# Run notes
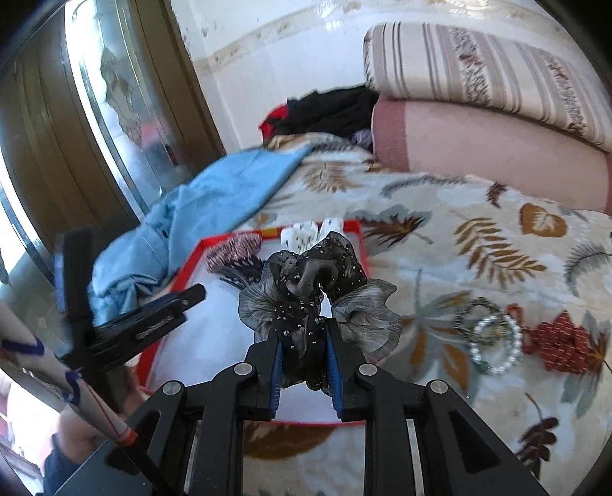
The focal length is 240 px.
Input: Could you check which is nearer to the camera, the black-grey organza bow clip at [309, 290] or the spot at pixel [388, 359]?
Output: black-grey organza bow clip at [309, 290]
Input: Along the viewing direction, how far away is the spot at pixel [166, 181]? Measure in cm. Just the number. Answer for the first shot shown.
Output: 93.3
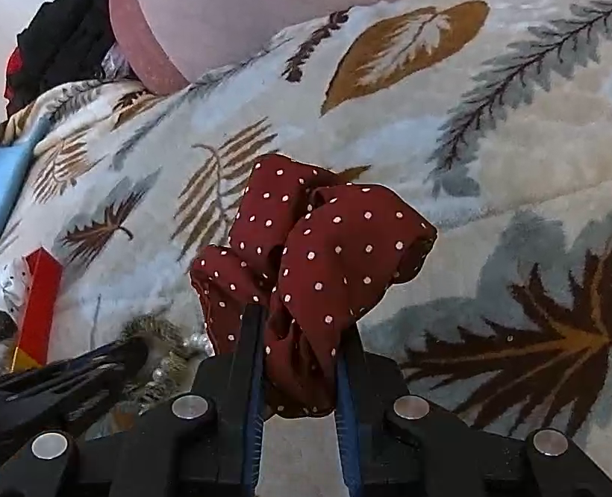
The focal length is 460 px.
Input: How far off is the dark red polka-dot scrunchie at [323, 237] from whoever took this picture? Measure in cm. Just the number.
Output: 10.8
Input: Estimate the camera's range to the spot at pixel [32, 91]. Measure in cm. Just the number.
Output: 75.4
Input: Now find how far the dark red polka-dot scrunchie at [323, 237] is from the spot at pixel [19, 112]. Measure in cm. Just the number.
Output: 86.2
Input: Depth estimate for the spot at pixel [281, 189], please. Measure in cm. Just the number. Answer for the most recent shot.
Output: 12.5
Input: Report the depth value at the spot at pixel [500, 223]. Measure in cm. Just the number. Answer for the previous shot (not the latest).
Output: 28.2
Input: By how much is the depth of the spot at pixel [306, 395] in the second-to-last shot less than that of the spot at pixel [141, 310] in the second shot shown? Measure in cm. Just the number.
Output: 11.4
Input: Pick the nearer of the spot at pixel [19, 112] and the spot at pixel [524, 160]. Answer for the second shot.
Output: spot at pixel [524, 160]
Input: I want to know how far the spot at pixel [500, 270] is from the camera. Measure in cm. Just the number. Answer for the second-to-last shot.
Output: 22.9
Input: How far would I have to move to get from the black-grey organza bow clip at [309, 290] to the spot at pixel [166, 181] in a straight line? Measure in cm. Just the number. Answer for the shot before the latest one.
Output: 111.2
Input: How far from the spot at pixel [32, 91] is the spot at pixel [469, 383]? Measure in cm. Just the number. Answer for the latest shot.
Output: 91.3
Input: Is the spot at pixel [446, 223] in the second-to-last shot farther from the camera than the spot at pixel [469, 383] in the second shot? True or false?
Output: True.
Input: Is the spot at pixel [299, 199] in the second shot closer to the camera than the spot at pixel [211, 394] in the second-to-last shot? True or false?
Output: False.
